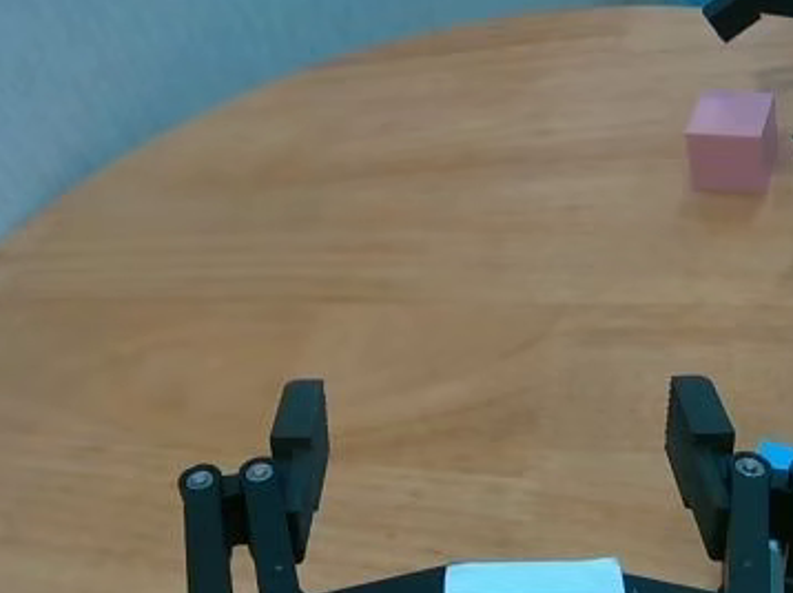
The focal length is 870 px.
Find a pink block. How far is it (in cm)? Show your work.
Location: (734, 125)
Edges: (732, 91), (732, 191)
Apparent span = 191 − 91 = 100 px
Physical span ≈ 4.1 cm
Depth = focal length × physical span / apparent span = 870 × 4.1 / 100 = 35.7 cm
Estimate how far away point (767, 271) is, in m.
0.323
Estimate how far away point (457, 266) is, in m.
0.372
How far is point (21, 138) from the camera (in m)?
0.499
